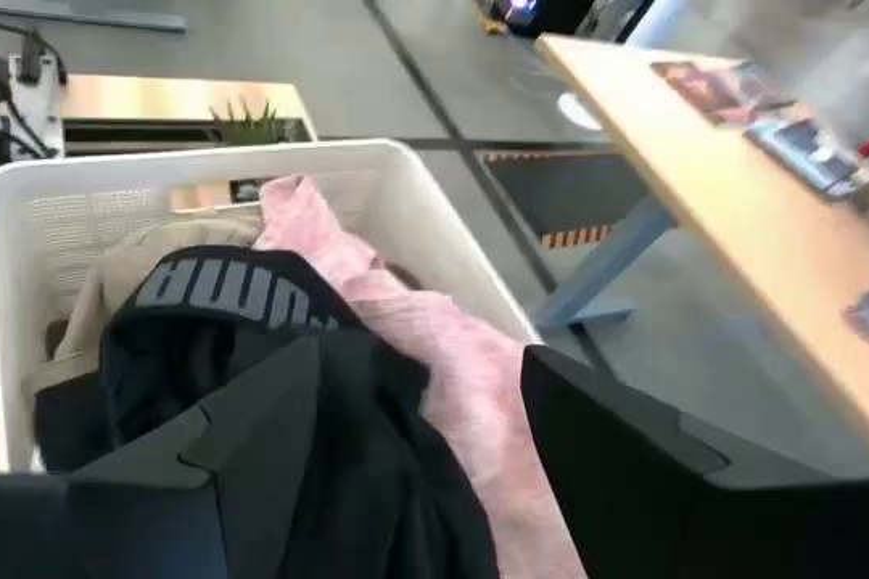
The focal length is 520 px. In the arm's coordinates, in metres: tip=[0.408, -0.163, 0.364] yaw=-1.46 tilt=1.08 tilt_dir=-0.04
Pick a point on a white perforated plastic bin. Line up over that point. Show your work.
White perforated plastic bin: pixel (63, 206)
Spot straight below the gripper: below the picture
Gap right in the picture ~ -0.170 m
Gap up in the picture ~ 0.205 m
Picture right, in the arm's axes = (cos(yaw), sin(yaw)) = (cos(-1.46), sin(-1.46)) = (0.111, -0.994)
Picture up, in the arm's axes = (-sin(yaw), cos(yaw)) = (0.994, 0.111)
Move = gap right * picture right + gap up * picture up = -0.170 * (0.111, -0.994) + 0.205 * (0.994, 0.111) = (0.185, 0.192) m
New position = tip + move = (0.408, -0.163) + (0.185, 0.192) = (0.593, 0.029) m
Distance to move = sqrt(0.185**2 + 0.192**2) = 0.267 m
Lined up to begin with (within 0.02 m)? 0.267 >= 0.02, so no
